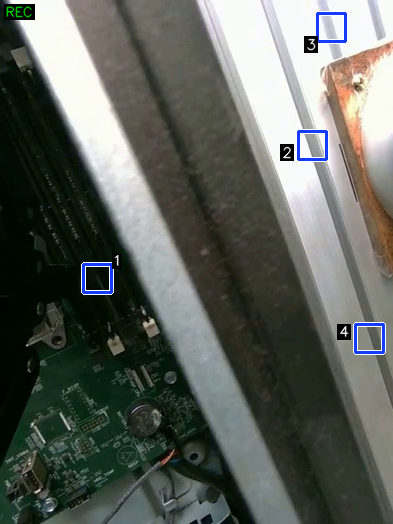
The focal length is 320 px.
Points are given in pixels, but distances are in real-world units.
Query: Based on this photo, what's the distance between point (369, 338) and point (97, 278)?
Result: around 214 millimetres
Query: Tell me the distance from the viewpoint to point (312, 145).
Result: around 226 millimetres
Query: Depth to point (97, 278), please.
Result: around 179 millimetres
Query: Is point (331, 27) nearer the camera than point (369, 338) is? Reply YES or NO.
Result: YES
